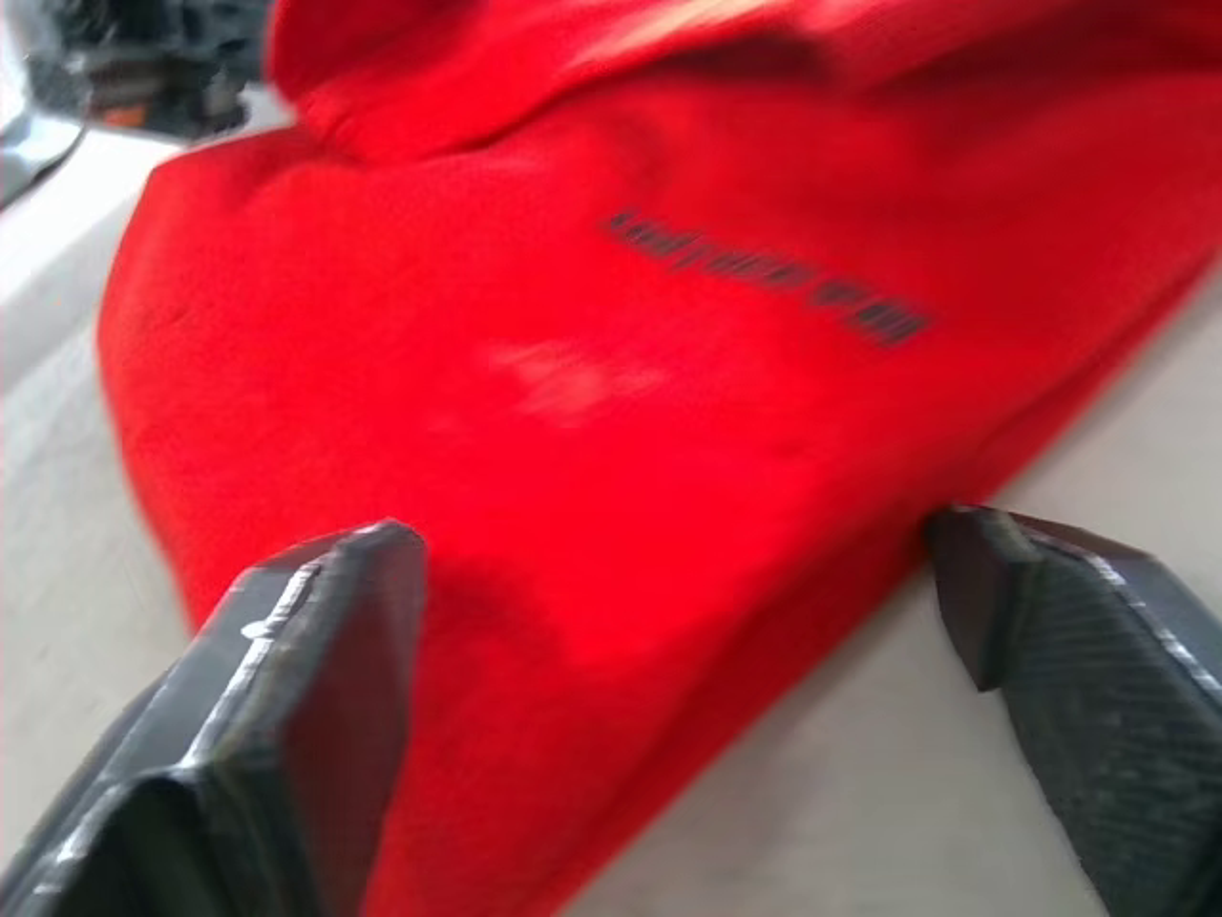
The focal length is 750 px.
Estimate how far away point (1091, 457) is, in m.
0.10
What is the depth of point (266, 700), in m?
0.06
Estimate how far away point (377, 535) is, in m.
0.08
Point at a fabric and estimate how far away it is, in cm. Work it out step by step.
Position in the image: (646, 300)
Opposite edges: (126, 458), (1028, 458)
Size in pixels = 1028 − 126 = 902 px
Physical size ≈ 15.3 cm
Depth = focal length × physical size / size in pixels = 750 × 15.3 / 902 = 12.7 cm
